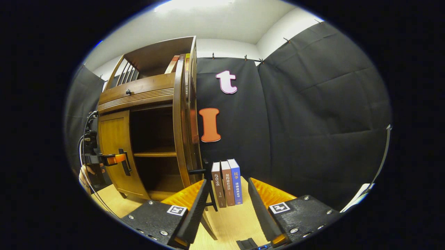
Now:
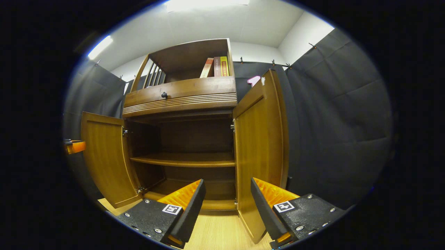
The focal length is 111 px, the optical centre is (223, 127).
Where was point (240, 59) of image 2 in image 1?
[212, 55]
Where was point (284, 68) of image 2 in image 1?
[256, 63]
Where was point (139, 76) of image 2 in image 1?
[113, 75]
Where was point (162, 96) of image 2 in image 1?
[127, 93]
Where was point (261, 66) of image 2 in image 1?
[232, 61]
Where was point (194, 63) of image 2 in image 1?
[165, 60]
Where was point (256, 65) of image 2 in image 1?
[227, 60]
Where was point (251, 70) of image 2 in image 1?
[221, 65]
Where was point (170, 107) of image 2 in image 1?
[132, 102]
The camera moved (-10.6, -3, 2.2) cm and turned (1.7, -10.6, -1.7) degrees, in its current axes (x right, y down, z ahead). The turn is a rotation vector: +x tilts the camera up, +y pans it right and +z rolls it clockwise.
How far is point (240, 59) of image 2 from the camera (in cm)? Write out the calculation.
In image 1: (212, 55)
Lens distortion: too large to triangulate
Depth ≈ 108.9 cm
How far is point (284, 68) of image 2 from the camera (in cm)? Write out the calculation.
In image 1: (256, 63)
Lens distortion: too large to triangulate
Depth ≈ 103.1 cm
